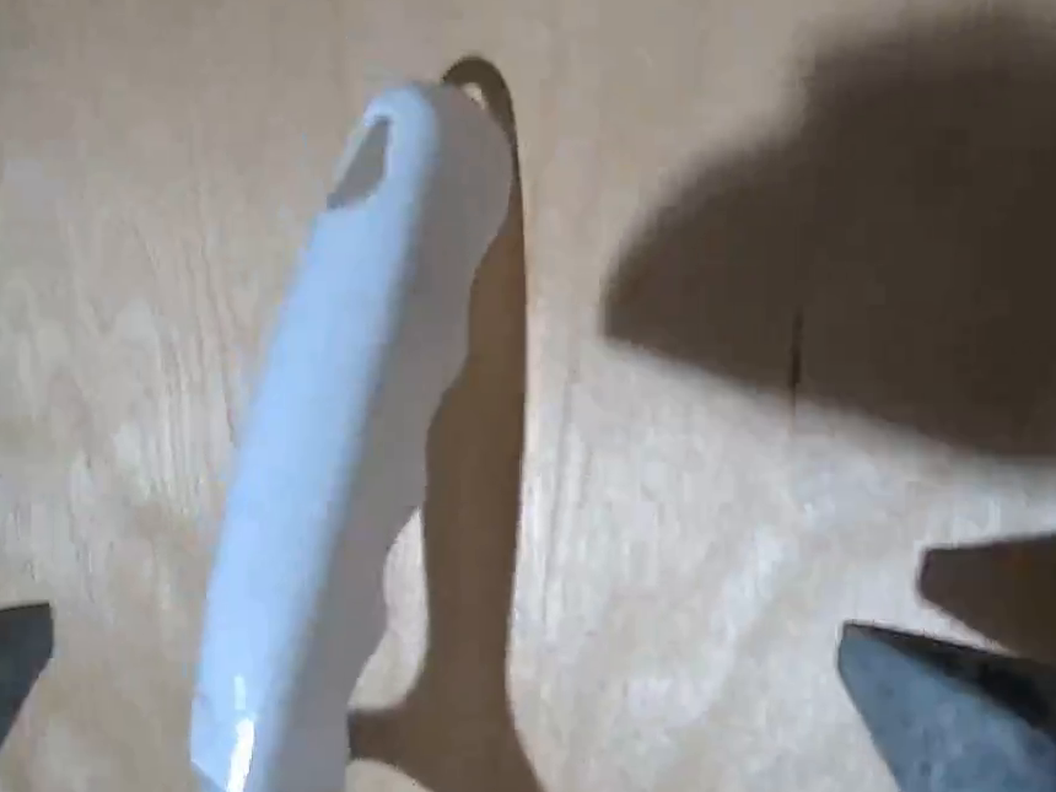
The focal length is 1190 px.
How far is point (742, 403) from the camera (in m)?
0.15
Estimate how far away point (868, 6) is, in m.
0.13
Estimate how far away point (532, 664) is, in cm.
18.1
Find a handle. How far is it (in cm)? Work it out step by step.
Position in the image: (368, 343)
Endpoints: (245, 432), (424, 480)
Span in the image = √((424 − 245)² + (480 − 432)²) = 185 px
Actual span ≈ 2.7 cm
Distance = focal length × actual span ÷ span in the image = 1190 × 2.7 ÷ 185 = 17.4 cm
